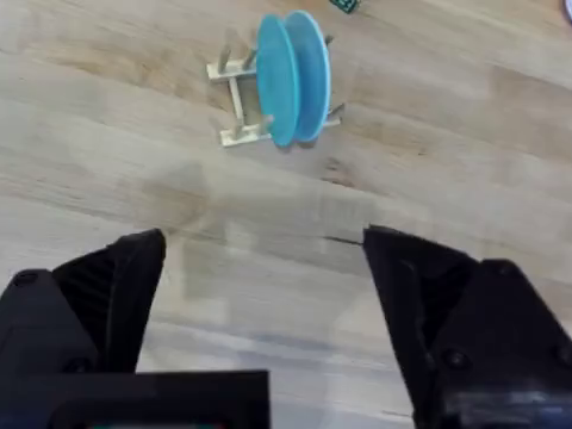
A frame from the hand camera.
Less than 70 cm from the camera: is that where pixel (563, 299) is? yes
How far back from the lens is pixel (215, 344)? 44.5 cm
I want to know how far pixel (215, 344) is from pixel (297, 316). 9.0 cm
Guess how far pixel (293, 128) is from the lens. 36.4 cm
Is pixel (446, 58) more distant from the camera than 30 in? no
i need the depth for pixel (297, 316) 46.5 cm
